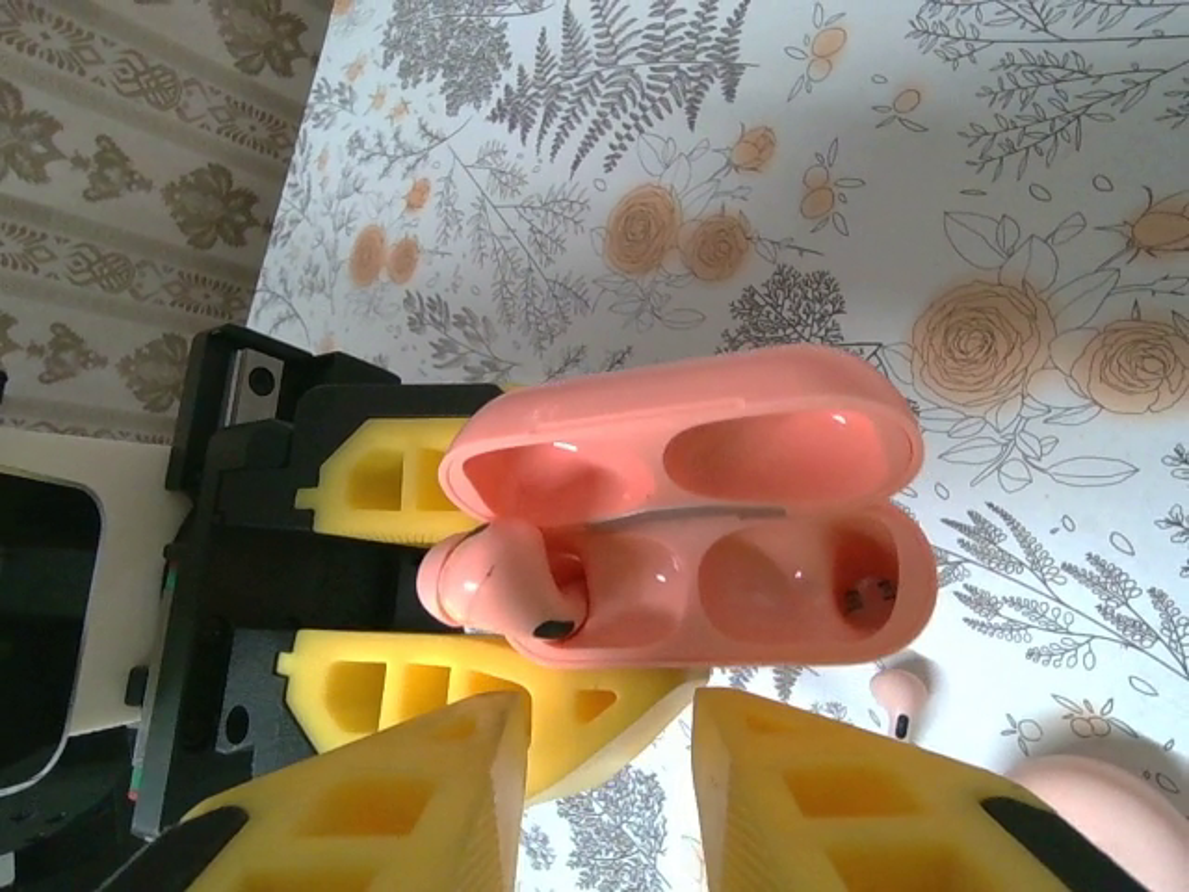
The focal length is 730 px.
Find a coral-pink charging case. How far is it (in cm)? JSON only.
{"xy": [803, 432], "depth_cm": 8.4}
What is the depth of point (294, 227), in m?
0.52
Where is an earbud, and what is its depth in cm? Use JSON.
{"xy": [901, 695], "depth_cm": 21.8}
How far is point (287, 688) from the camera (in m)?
0.11
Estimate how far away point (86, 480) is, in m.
0.13
